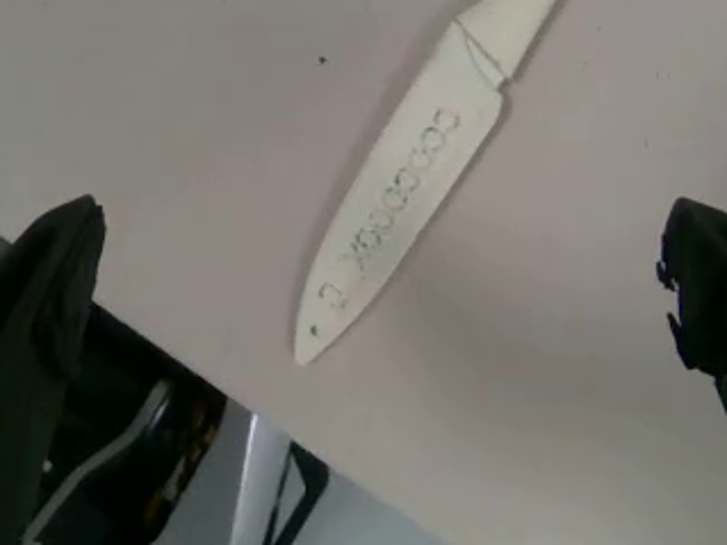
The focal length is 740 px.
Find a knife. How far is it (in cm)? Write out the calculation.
Location: (445, 149)
Edges: (424, 66), (500, 113)
Apparent size = √((500 − 424)² + (113 − 66)²) = 89 px
True size ≈ 2.7 cm
Distance = focal length × true size / apparent size = 740 × 2.7 / 89 = 22.4 cm
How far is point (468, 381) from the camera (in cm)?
24.1
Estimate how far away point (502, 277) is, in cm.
23.8
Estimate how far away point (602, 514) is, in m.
0.24
